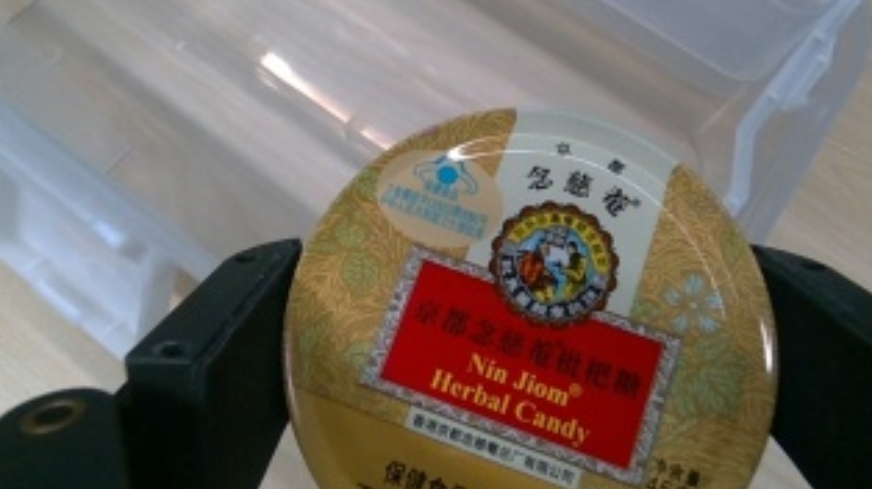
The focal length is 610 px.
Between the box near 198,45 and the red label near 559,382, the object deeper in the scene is the box.
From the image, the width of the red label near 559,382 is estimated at 0.5 inches.
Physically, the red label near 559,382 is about 1.2 inches in length.
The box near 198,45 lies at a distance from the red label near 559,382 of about 10.9 inches.
